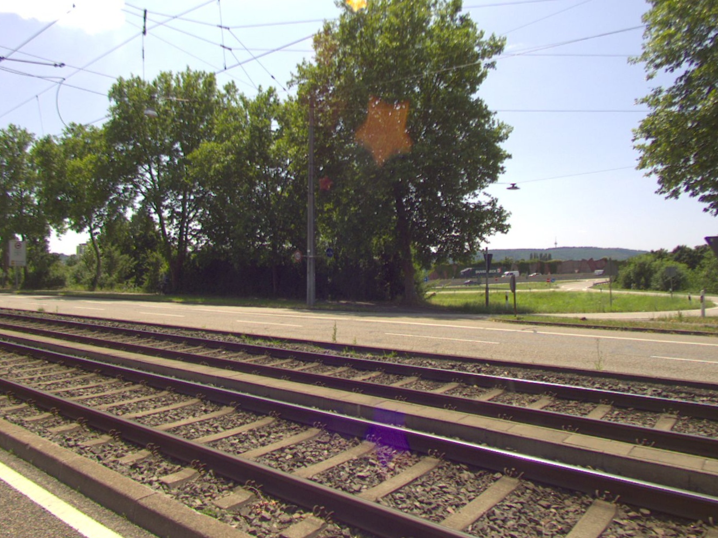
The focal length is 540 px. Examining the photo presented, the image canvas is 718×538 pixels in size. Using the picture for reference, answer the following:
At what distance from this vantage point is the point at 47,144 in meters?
49.0

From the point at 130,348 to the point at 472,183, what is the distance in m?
28.3

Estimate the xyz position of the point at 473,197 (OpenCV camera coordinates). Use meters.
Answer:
(7.11, -4.36, 34.02)

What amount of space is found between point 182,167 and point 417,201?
19593 millimetres

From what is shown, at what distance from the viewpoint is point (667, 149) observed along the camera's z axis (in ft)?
60.5

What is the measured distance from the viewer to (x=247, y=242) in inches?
1339

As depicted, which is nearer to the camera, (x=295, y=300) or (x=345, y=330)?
(x=345, y=330)

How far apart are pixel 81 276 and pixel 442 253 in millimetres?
48013

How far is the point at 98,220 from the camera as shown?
42537mm

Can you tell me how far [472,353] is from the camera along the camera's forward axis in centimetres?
1082

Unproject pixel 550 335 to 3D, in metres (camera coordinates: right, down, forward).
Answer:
(5.39, 1.81, 15.66)

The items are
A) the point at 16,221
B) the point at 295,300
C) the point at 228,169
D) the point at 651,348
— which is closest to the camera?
the point at 651,348

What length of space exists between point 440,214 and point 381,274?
6.62 m

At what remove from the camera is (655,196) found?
19.2 metres

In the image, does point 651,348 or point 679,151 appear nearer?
point 651,348

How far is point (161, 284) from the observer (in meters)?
46.7

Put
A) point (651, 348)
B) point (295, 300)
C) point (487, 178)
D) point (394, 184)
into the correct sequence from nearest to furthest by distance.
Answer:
point (651, 348) → point (394, 184) → point (487, 178) → point (295, 300)

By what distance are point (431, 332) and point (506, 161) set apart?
58.6ft

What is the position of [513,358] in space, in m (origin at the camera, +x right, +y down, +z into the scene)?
(2.87, 1.62, 10.33)

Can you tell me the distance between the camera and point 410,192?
3259 centimetres

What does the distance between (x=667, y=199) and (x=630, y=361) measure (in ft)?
36.1

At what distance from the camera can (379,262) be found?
125 feet

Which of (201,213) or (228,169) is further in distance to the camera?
(201,213)
